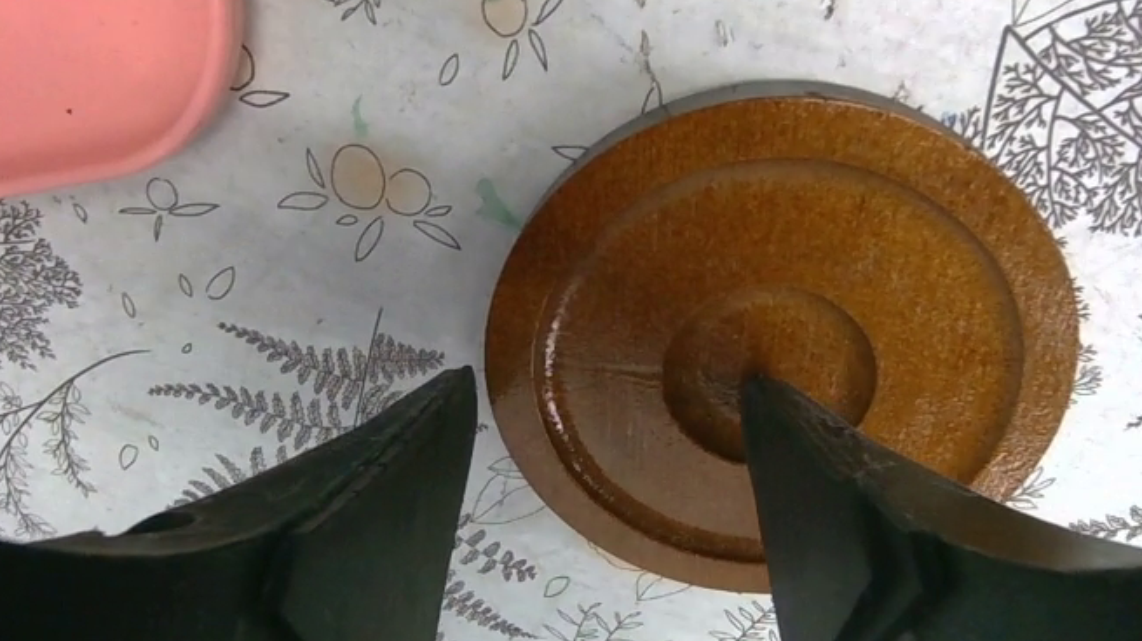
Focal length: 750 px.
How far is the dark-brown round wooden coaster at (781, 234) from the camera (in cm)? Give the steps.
Actual span ≈ 10.5 cm
Edge pixels: (503, 433), (1039, 219)
Span in pixels = √((1039 - 503)² + (433 - 219)²) = 577 px
Depth = focal length · actual span / span in pixels = 750 · 10.5 / 577 = 13.6 cm
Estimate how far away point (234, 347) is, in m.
0.164
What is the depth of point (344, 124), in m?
0.139
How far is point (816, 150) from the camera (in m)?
0.121
